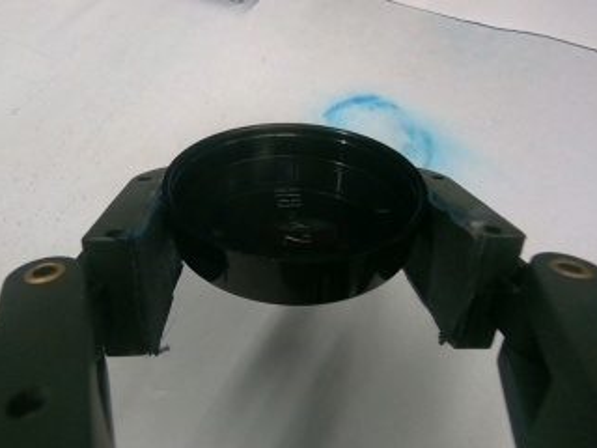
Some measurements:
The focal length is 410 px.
1. Is the distance from the camera to the round black cap near 295,224 smaller than the distance from the camera to point 368,124? (yes/no)
Yes
2. What depth does the camera see point 116,290 at in centimetres?
Point 116,290 sits about 6.8 cm away.
3. quick q: point 133,262 under 4 cm from the cam? (yes/no)
No
